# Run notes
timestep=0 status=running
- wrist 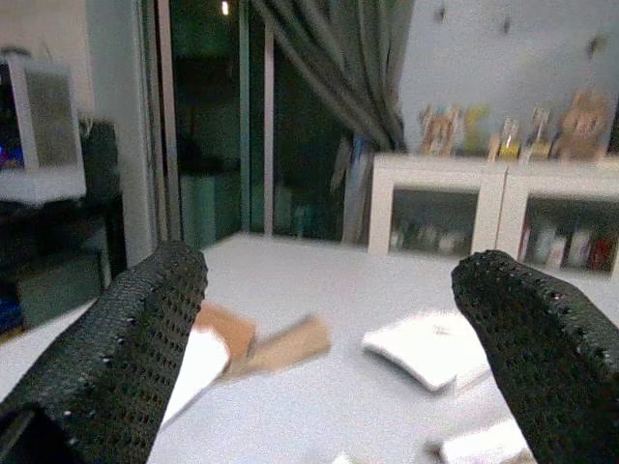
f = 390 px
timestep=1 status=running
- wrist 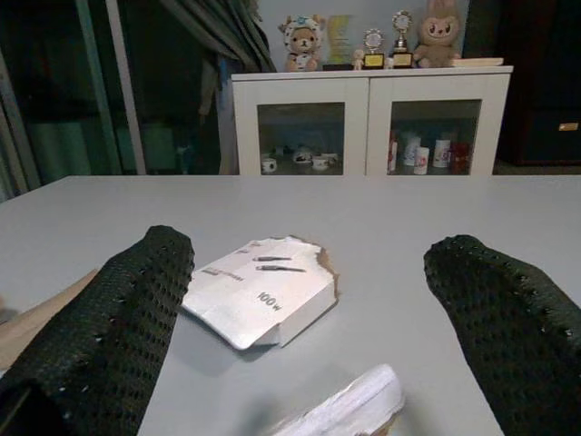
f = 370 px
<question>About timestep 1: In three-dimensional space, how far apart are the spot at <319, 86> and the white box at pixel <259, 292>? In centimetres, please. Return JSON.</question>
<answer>{"result_cm": 80.1}</answer>
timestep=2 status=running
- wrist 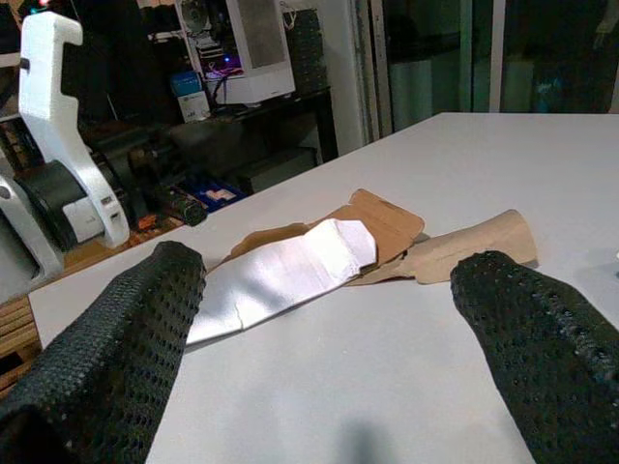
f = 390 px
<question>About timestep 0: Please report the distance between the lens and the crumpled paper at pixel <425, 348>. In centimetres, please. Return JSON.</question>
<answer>{"result_cm": 40.0}</answer>
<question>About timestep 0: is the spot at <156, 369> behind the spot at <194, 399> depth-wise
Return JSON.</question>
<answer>{"result": false}</answer>
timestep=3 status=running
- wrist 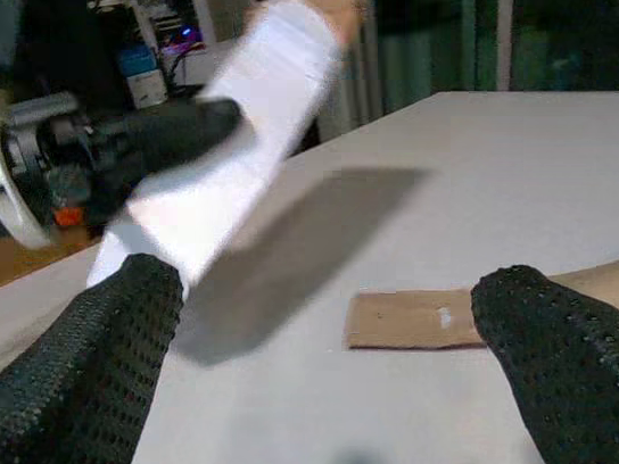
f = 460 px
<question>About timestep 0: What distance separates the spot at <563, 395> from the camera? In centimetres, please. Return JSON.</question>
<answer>{"result_cm": 6.6}</answer>
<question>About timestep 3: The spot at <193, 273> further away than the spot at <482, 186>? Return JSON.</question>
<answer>{"result": false}</answer>
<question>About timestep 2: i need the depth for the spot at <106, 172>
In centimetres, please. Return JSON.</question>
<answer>{"result_cm": 21.1}</answer>
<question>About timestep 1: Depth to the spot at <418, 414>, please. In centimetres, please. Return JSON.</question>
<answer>{"result_cm": 20.0}</answer>
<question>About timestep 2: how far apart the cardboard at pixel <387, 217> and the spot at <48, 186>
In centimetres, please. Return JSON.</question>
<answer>{"result_cm": 24.9}</answer>
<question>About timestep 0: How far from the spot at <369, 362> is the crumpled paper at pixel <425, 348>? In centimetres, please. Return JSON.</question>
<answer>{"result_cm": 6.2}</answer>
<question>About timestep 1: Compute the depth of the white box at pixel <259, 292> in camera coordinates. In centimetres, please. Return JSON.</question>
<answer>{"result_cm": 27.6}</answer>
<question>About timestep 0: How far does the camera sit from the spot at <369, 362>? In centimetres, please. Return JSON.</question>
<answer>{"result_cm": 42.2}</answer>
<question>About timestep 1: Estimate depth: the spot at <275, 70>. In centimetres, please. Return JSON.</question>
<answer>{"result_cm": 126.9}</answer>
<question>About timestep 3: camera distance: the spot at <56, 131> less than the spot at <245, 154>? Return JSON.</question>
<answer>{"result": true}</answer>
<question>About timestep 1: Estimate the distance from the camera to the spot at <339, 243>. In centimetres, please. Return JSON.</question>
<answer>{"result_cm": 40.5}</answer>
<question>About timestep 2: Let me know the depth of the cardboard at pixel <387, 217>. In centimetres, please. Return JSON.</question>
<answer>{"result_cm": 34.1}</answer>
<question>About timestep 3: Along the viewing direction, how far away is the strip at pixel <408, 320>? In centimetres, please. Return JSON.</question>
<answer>{"result_cm": 25.7}</answer>
